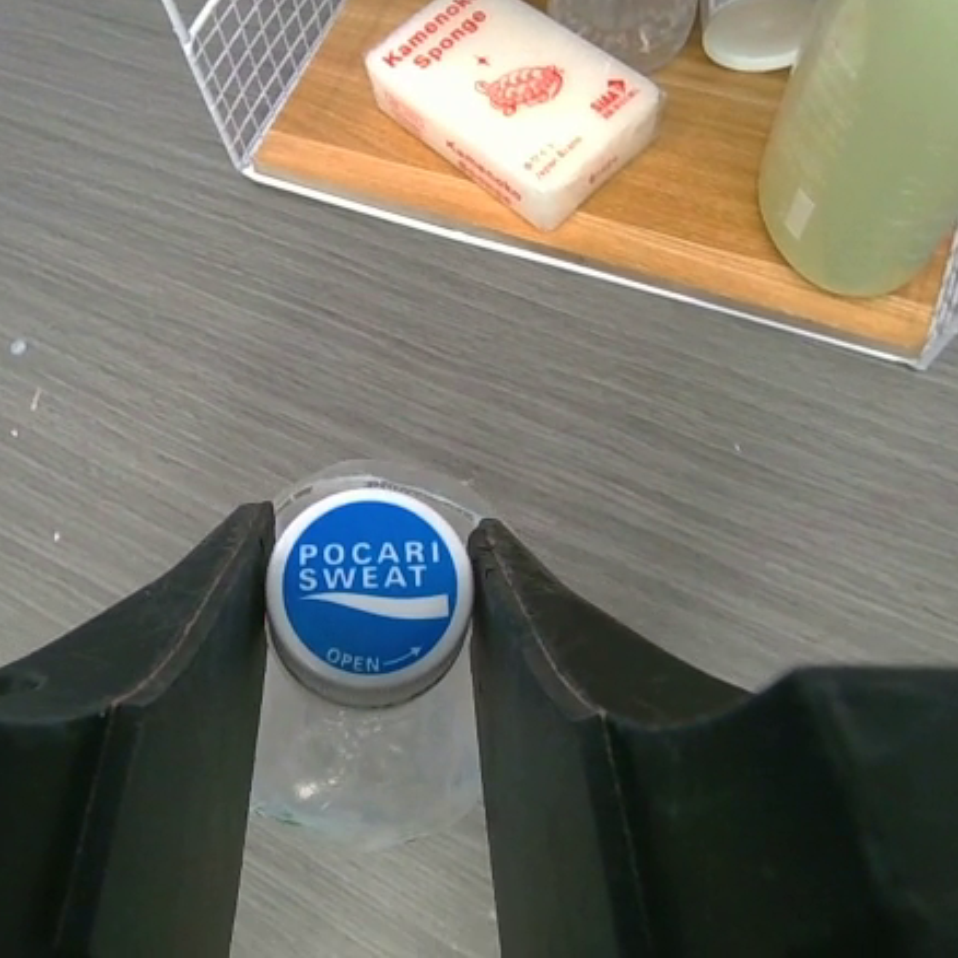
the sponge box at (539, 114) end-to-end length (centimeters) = 11.2
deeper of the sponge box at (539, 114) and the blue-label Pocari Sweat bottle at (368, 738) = sponge box
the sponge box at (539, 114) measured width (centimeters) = 7.2
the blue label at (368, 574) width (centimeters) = 2.4
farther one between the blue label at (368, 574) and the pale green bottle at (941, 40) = pale green bottle
